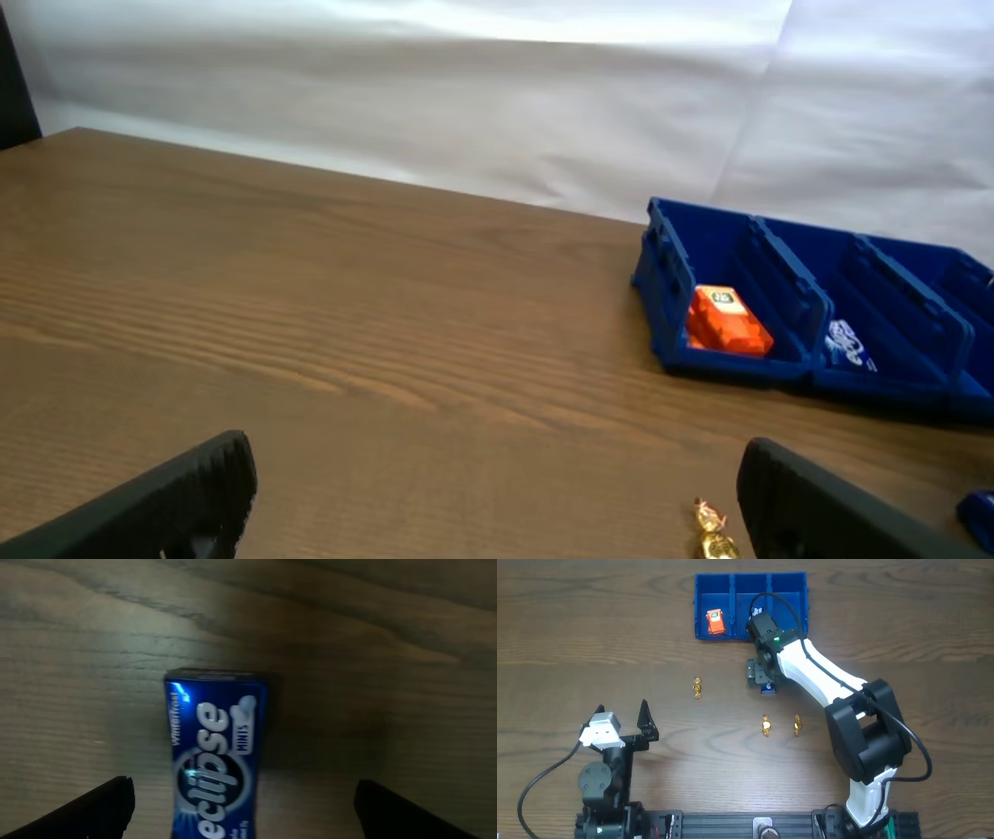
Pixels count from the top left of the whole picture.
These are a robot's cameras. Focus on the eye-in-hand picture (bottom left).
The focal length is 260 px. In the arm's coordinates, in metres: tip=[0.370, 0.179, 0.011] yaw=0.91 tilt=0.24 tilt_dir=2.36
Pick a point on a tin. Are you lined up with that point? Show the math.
Tin: pixel (214, 765)
Going straight down, the gripper lands at: (248, 778)
Offset right in the image ≈ -0.013 m
Offset up in the image ≈ 0.005 m
Image right, in the arm's axes = (cos(yaw), sin(yaw)) = (cos(0.91), sin(0.91)) = (0.614, 0.790)
Image up, in the arm's axes = (-sin(yaw), cos(yaw)) = (-0.790, 0.614)
Move = offset right · image right + offset up · image up = -0.013 · (0.614, 0.790) + 0.005 · (-0.790, 0.614) = (-0.012, -0.007) m
Goal = tip + move = (0.370, 0.179) + (-0.012, -0.007) = (0.358, 0.172) m
Distance to move = √((-0.012)² + (-0.007)²) = 0.014 m
Lined up (within 0.02 m)? 0.014 < 0.02, so yes
